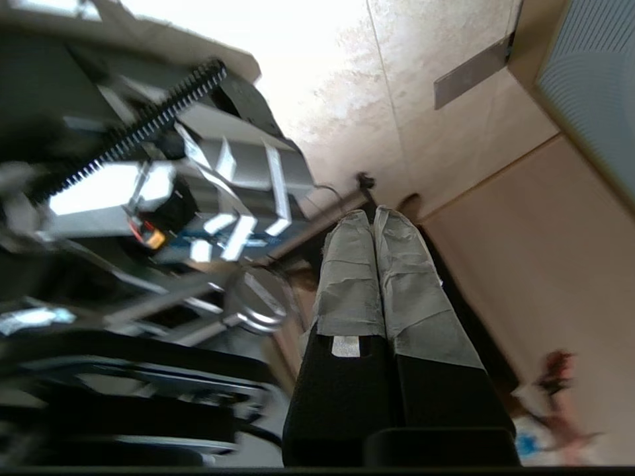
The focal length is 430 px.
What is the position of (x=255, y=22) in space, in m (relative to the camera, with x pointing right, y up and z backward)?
(-0.098, 0.344, -0.679)

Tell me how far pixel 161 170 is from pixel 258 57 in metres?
0.35

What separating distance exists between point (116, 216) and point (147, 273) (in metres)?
0.11

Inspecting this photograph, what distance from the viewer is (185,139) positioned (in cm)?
48.9

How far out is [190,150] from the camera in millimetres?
494

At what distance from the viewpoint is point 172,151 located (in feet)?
1.58

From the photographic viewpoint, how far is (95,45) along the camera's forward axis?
592mm

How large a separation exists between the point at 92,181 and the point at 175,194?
9.0cm

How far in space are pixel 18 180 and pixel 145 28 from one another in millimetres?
308

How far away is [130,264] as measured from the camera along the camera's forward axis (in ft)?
1.82

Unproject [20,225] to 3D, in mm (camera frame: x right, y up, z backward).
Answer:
(-289, 12, -425)

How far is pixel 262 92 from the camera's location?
2.612ft

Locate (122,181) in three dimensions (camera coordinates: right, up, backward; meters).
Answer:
(-0.206, 0.060, -0.458)

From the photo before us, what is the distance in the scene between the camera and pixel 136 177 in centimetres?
46.6

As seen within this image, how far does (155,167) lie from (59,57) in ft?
0.80

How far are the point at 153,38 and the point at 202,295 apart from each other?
0.38 metres

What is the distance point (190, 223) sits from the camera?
495 millimetres

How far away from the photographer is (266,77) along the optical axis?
777mm
